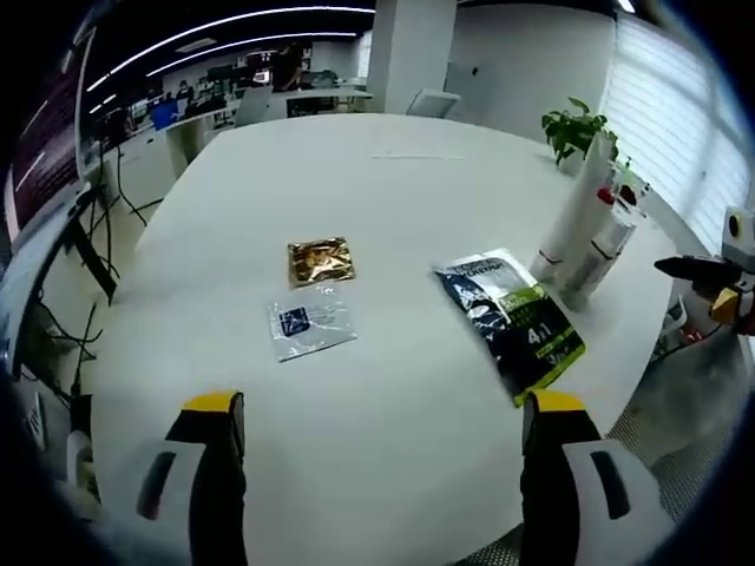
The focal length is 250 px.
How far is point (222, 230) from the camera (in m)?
0.272
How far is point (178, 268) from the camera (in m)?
0.221
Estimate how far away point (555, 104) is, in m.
1.573
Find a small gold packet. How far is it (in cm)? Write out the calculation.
Location: (321, 260)
Endpoints: (289, 266), (350, 256)
Span in pixels = √((350 - 289)² + (266 - 256)²) = 62 px
True span ≈ 6.4 cm
Depth = focal length × true span / span in pixels = 250 × 6.4 / 62 = 25.8 cm
